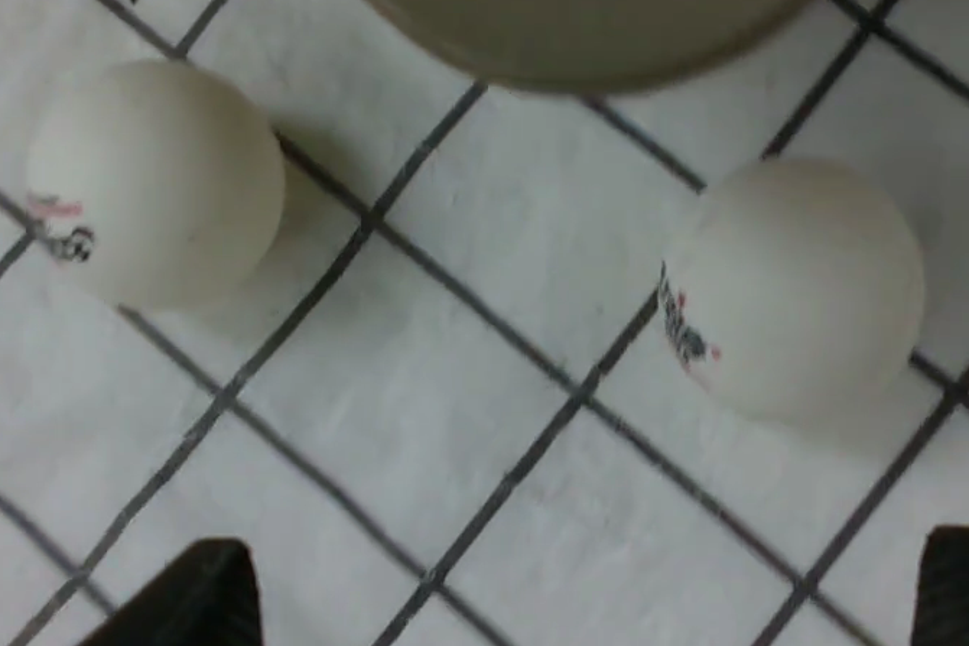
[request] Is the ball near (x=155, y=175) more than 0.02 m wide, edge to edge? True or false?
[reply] True.
